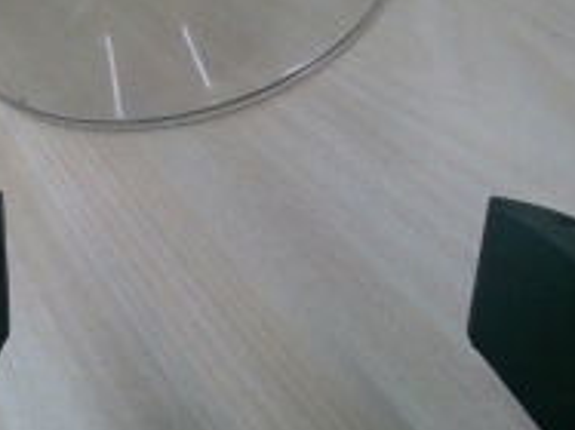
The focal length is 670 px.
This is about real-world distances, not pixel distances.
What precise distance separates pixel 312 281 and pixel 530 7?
0.320 feet

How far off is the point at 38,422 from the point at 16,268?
37 mm

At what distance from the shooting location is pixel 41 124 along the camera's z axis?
17.4 cm

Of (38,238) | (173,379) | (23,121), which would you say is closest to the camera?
(173,379)

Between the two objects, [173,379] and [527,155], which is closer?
[173,379]

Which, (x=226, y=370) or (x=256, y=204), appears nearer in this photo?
(x=226, y=370)

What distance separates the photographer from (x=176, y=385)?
0.13 meters

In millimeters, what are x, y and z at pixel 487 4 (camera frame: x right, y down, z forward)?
(52, -56, 186)

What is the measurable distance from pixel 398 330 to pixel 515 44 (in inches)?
3.31

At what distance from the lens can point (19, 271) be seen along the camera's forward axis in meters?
0.15

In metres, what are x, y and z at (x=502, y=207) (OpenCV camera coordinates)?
(0.029, -0.001, 0.098)

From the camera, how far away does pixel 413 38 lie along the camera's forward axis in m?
0.18

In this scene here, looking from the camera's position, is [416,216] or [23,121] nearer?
[416,216]

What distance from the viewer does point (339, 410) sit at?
12.9cm

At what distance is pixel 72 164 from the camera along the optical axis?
0.541ft

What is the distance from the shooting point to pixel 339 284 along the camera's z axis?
143 millimetres

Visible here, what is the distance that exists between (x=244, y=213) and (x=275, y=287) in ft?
0.07

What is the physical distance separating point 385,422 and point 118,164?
8.6cm

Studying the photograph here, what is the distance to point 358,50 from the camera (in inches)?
7.10

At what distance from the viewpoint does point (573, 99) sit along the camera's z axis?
0.17m

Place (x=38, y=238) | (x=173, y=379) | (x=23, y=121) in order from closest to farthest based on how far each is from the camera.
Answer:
(x=173, y=379) → (x=38, y=238) → (x=23, y=121)

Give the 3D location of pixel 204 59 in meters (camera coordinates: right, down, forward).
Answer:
(-0.023, -0.043, 0.181)
